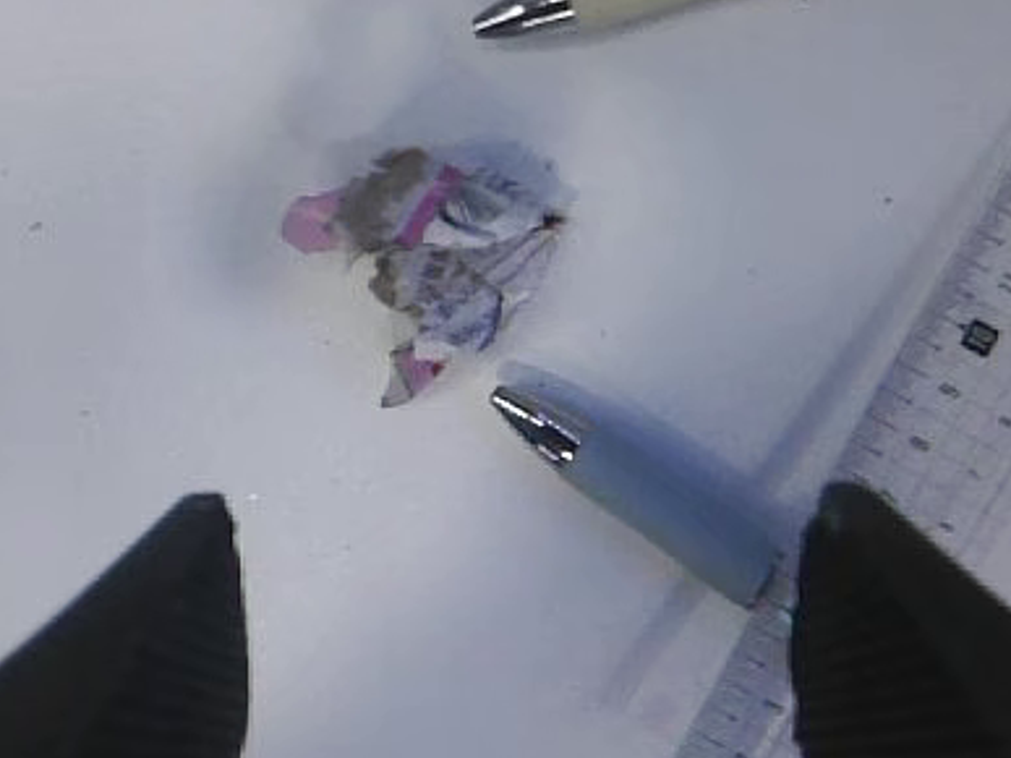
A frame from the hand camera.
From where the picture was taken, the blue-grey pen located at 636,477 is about 21.4 centimeters away.
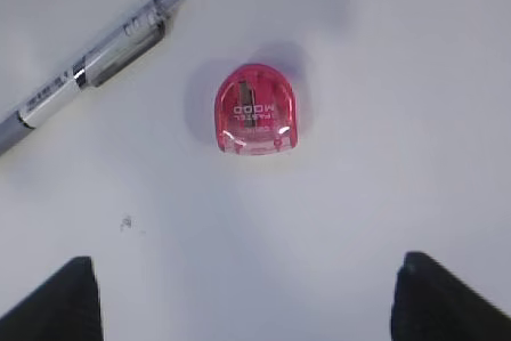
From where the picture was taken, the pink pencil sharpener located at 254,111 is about 24.3 centimeters away.
